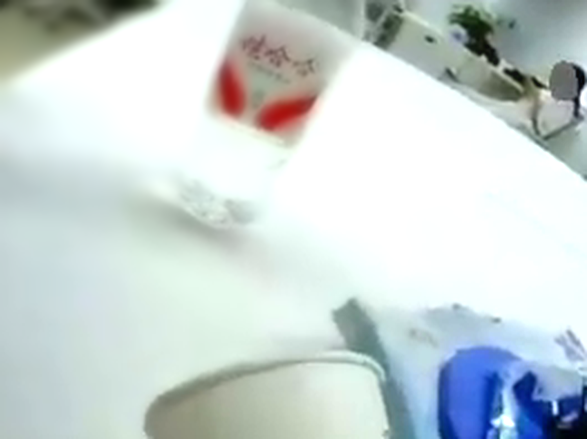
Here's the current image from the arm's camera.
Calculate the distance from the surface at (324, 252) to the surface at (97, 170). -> 14.1 cm
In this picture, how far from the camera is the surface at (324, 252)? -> 27.9 cm
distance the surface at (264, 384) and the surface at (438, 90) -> 95.0 cm
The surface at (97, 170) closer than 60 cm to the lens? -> yes
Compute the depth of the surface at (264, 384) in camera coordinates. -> 10.3 cm
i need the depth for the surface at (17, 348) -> 15.0 cm
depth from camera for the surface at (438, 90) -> 94.4 cm
